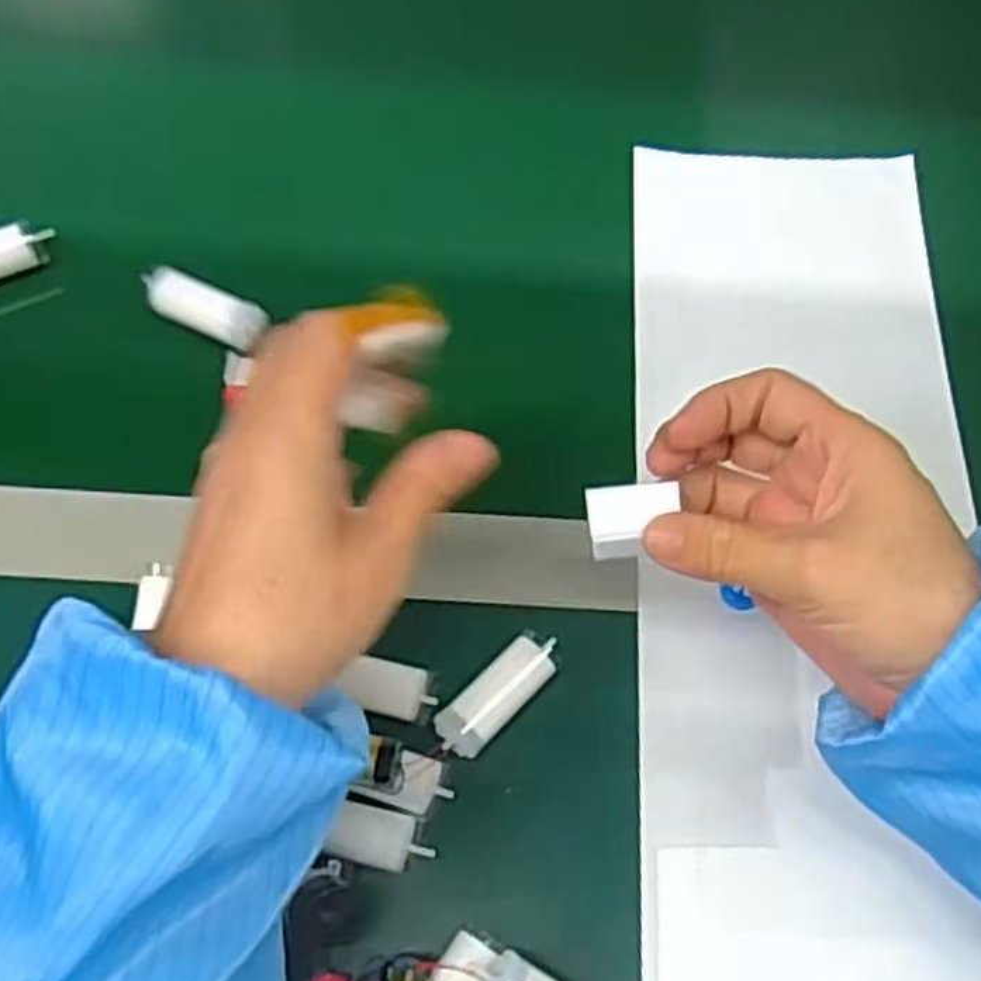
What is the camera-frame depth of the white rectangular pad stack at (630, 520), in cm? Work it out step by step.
Edges: (585, 505), (681, 505)
Actual size parallel to the image plane ≈ 3.2 cm
Size in the image = 681 - 585 = 96 px
Focal length ≈ 1020 px
Depth = focal length × actual size / size in the image = 1020 × 3.2 / 96 = 34.0 cm
